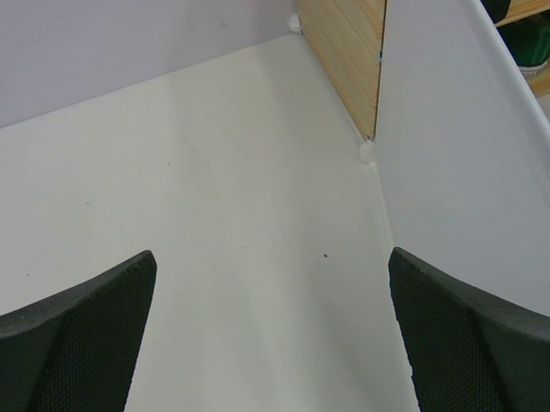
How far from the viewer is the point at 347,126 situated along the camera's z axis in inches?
22.20

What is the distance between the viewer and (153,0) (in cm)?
57.5

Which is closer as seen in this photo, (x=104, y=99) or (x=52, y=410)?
(x=52, y=410)

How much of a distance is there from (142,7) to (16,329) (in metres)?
0.614

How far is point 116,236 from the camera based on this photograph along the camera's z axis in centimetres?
52.8

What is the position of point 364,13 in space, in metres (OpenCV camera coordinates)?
(0.090, -0.194, 0.392)

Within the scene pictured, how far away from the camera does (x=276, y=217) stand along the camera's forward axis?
505 mm

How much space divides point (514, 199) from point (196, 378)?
35.9 cm

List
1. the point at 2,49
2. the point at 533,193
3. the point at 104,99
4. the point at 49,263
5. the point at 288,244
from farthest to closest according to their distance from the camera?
the point at 104,99
the point at 2,49
the point at 49,263
the point at 288,244
the point at 533,193

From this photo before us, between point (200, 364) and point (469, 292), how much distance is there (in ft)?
1.256

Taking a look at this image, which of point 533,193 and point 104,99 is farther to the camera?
point 104,99

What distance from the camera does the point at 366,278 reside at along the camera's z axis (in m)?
0.447

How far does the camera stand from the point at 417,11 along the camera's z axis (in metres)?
0.280

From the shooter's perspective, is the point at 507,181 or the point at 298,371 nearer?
the point at 507,181

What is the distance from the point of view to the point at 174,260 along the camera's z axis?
496 mm

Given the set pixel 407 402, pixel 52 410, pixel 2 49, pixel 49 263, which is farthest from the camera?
pixel 2 49

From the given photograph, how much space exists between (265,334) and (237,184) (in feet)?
0.683

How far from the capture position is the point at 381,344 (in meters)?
0.409

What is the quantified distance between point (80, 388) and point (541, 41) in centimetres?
61.7

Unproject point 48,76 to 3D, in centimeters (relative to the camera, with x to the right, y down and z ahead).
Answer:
(-36.4, -20.8, 62.0)

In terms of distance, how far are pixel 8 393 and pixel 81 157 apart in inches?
24.05

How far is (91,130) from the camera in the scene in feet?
2.093

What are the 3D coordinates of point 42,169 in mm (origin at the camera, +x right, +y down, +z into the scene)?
(-367, -57, 610)
